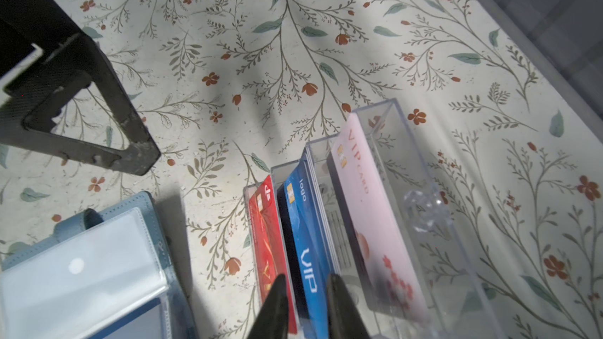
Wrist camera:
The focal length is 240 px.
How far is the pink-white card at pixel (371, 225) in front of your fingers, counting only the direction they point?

Around 25 mm

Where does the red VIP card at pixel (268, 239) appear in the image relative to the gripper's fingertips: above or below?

Above

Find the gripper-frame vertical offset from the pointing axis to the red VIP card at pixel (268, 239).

Down 32 mm

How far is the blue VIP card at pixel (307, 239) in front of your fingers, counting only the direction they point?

Around 36 mm

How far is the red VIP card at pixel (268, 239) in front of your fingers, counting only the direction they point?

Around 55 mm

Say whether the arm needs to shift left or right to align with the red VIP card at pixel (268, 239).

Left

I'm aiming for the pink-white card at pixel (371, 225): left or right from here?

Right

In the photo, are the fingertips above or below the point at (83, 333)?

Above

